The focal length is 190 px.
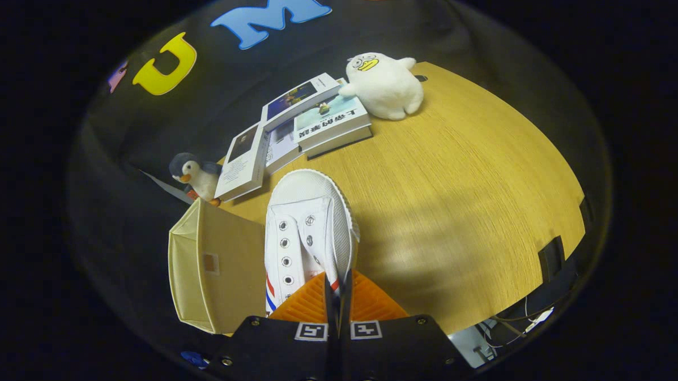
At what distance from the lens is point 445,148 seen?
1.018 ft

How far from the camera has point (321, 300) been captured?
96mm

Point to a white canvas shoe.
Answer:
[309,228]

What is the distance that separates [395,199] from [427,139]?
0.162 metres

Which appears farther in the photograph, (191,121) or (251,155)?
(191,121)

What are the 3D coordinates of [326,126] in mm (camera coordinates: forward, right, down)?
(363, -25, -152)

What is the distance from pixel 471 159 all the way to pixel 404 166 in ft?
0.445

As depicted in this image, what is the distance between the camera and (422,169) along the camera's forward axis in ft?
1.027

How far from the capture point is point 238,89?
21.61 inches

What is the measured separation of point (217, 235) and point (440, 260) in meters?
0.357

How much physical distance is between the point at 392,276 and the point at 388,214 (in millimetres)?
118

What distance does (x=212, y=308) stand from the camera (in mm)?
157

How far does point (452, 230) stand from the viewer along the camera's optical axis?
9.54 inches

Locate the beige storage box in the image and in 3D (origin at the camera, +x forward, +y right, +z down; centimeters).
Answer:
(214,268), at (20.8, -18.7, 13.0)

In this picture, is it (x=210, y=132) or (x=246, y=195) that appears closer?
(x=246, y=195)

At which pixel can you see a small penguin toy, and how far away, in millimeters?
(194, 174), 435 millimeters

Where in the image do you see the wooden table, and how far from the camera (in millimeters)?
(457, 205), 255 millimeters

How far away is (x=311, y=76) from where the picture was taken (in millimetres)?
592

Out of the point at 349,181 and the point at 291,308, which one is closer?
the point at 291,308

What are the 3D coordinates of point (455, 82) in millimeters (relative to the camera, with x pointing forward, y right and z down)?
(373, 338, -373)

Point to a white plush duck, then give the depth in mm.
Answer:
(385, 84), 309 mm

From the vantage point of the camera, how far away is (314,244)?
13.7cm
